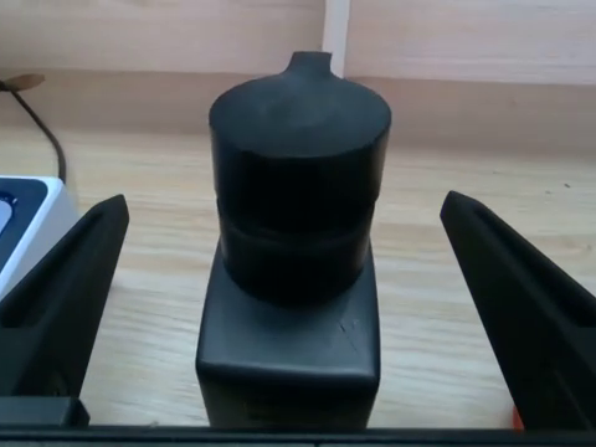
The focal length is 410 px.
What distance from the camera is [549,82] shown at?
403 millimetres

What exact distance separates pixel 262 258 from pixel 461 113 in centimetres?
33.6

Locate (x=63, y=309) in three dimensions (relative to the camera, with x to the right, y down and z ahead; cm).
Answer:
(-4.7, 1.8, 7.8)

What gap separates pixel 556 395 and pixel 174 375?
15.3 cm

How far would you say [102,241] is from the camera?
0.326ft

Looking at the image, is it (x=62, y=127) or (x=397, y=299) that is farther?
(x=62, y=127)

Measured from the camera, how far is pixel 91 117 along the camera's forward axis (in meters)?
0.370

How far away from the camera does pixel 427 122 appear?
353 mm

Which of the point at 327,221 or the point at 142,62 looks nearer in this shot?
the point at 327,221

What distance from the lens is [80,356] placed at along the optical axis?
8.3 cm

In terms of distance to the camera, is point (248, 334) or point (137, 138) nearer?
point (248, 334)

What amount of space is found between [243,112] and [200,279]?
0.168m

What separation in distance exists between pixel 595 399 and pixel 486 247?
0.041 metres

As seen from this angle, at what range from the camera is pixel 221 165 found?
2.81 inches

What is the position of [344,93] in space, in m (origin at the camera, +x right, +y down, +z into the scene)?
(0.008, -0.024, 0.077)

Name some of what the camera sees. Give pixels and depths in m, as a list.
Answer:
- bottle (291, 335): 0.080 m
- round black cap (297, 186): 0.066 m

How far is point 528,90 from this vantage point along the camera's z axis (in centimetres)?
39.5

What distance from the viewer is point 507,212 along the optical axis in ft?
0.899
